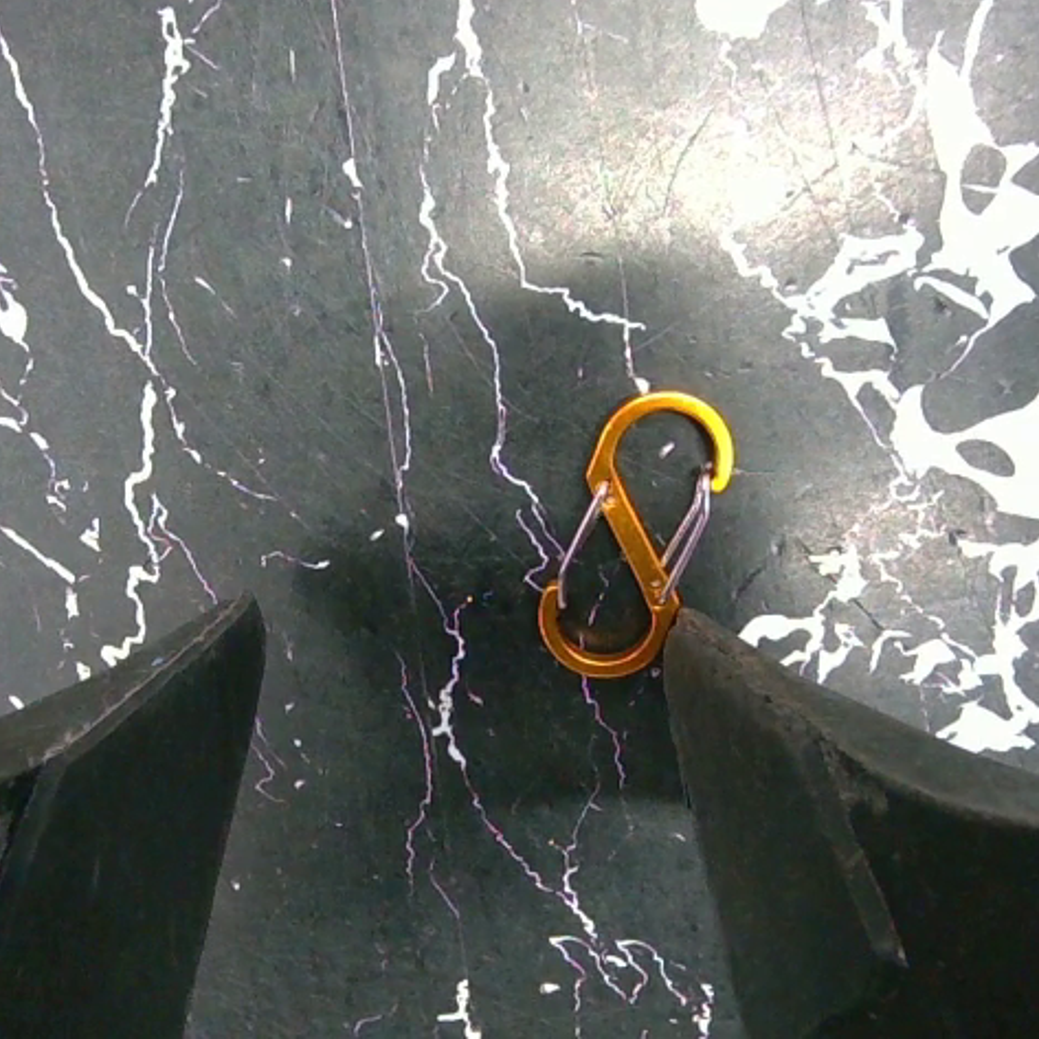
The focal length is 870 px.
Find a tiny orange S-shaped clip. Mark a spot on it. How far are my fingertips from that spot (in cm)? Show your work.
Where the fingertips would meet: at (458, 627), depth ≈ 14.9 cm
Tiny orange S-shaped clip: at (657, 572), depth ≈ 14.6 cm
Ahead = object depth − fingertip depth = 14.6 − 14.9 = -0.3 cm
Right of the fingertips ≈ 3.4 cm
Down from the fingertips ≈ -1.0 cm
Straight-line distance = √(ahead² + right² + down²) = √((-0.3)² + 3.4² + (-1.0)²) = 3.6 cm
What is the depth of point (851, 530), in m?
0.143
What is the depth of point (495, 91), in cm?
13.5
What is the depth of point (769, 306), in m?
0.136
